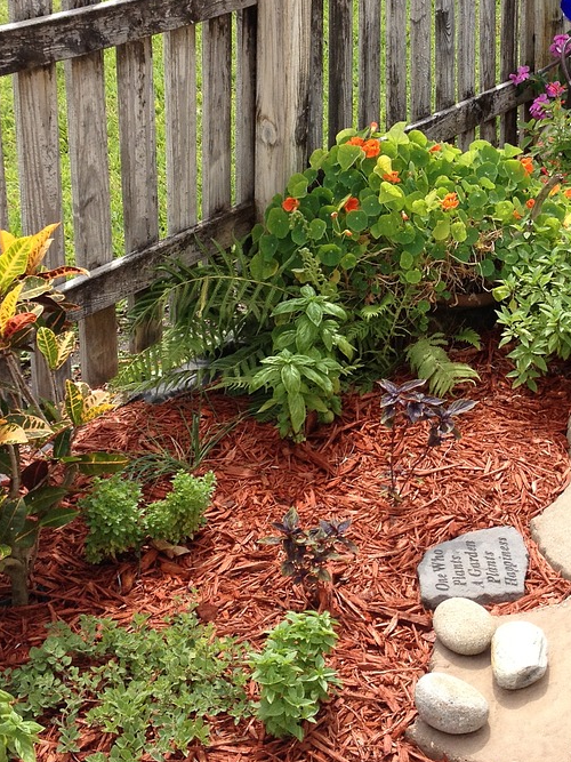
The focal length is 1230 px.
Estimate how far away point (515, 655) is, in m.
2.627
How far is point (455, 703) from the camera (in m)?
2.490
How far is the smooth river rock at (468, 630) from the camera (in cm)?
273.0
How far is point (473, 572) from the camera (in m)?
2.969
